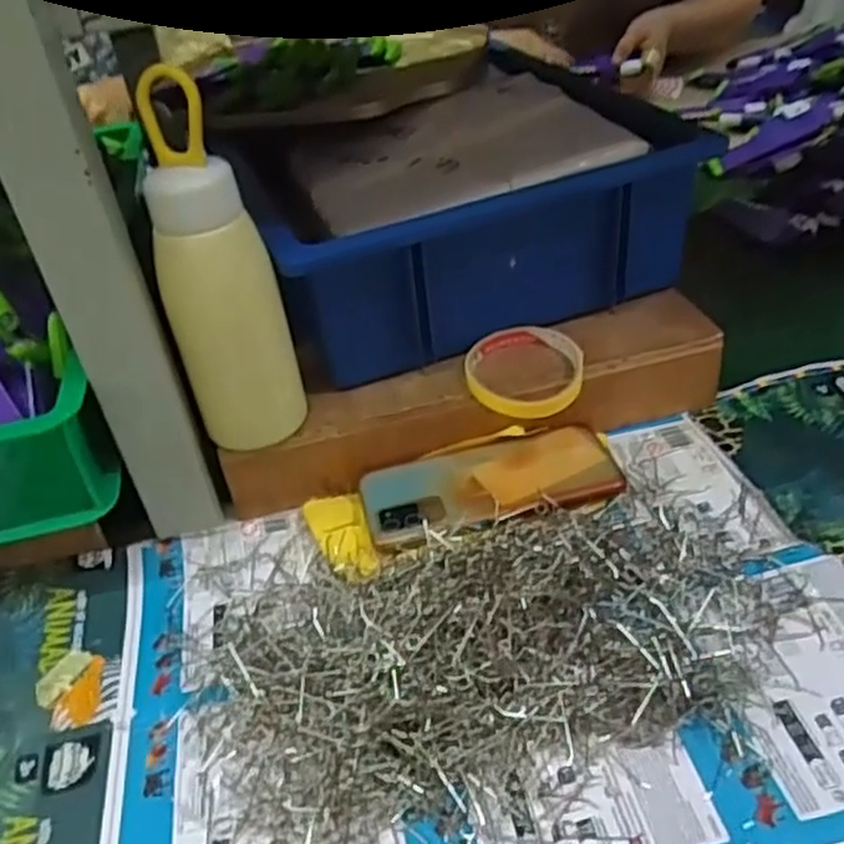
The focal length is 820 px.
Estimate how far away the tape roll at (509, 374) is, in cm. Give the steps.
Edge pixels: (464, 373), (583, 373)
Physical size ≈ 8.1 cm
Size in the image = 583 − 464 = 119 px
Distance = focal length × physical size / size in the image = 820 × 8.1 / 119 = 55.8 cm
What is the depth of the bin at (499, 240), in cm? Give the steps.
Edge pixels: (278, 279), (724, 138)
Physical size ≈ 35.7 cm
Size in the image = √((724 − 278)² + (279 − 138)²) = 468 px
Distance = focal length × physical size / size in the image = 820 × 35.7 / 468 = 62.6 cm
